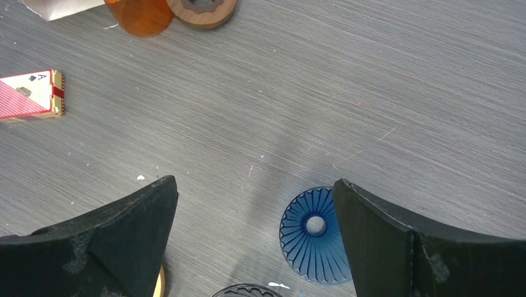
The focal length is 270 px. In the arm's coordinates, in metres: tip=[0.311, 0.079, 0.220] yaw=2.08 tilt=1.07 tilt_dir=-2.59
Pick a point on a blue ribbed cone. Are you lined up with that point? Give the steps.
Blue ribbed cone: pixel (312, 250)
Spot straight below the gripper: (268, 196)
Gap right in the picture ≈ 0.051 m
Gap up in the picture ≈ -0.062 m
Picture right, in the arm's axes = (cos(yaw), sin(yaw)) = (cos(2.08), sin(2.08)) = (-0.487, 0.873)
Picture up, in the arm's axes = (-sin(yaw), cos(yaw)) = (-0.873, -0.487)
Move = gap right × picture right + gap up × picture up = 0.051 × (-0.487, 0.873) + (-0.062) × (-0.873, -0.487) = (0.029, 0.075) m
Target = tip + move = (0.311, 0.079) + (0.029, 0.075) = (0.340, 0.154) m
Distance to move = √(0.029² + 0.075²) = 0.080 m
Lined up (within 0.02 m)? 0.080 ≥ 0.02, so no
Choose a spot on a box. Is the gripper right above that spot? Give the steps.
Box: pixel (31, 91)
Spot straight below the gripper: (268, 196)
Gap right in the picture ≈ -0.339 m
Gap up in the picture ≈ 0.149 m
Picture right, in the arm's axes = (cos(yaw), sin(yaw)) = (cos(2.08), sin(2.08)) = (-0.487, 0.873)
Picture up, in the arm's axes = (-sin(yaw), cos(yaw)) = (-0.873, -0.487)
Move = gap right × picture right + gap up × picture up = -0.339 × (-0.487, 0.873) + 0.149 × (-0.873, -0.487) = (0.035, -0.369) m
Target = tip + move = (0.311, 0.079) + (0.035, -0.369) = (0.346, -0.290) m
Distance to move = √(0.035² + (-0.369)²) = 0.371 m
Lined up (within 0.02 m)? 0.371 ≥ 0.02, so no
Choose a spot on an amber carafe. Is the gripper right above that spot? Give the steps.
Amber carafe: pixel (143, 15)
Spot straight below the gripper: (268, 196)
Gap right in the picture ≈ -0.169 m
Gap up in the picture ≈ 0.245 m
Picture right, in the arm's axes = (cos(yaw), sin(yaw)) = (cos(2.08), sin(2.08)) = (-0.487, 0.873)
Picture up, in the arm's axes = (-sin(yaw), cos(yaw)) = (-0.873, -0.487)
Move = gap right × picture right + gap up × picture up = -0.169 × (-0.487, 0.873) + 0.245 × (-0.873, -0.487) = (-0.132, -0.267) m
Target = tip + move = (0.311, 0.079) + (-0.132, -0.267) = (0.179, -0.188) m
Distance to move = √((-0.132)² + (-0.267)²) = 0.298 m
Lined up (within 0.02 m)? 0.298 ≥ 0.02, so no
